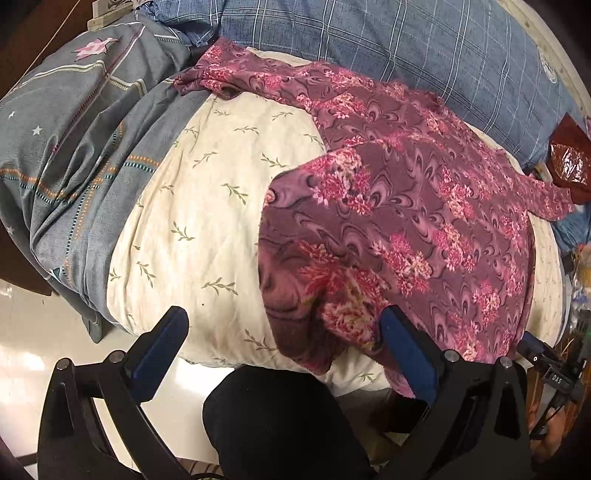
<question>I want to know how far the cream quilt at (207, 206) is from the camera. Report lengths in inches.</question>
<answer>approx. 8 in</answer>
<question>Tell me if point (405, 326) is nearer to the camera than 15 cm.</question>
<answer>yes</answer>
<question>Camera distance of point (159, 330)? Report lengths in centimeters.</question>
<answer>approx. 8 cm</answer>
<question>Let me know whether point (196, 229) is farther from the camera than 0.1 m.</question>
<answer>yes</answer>
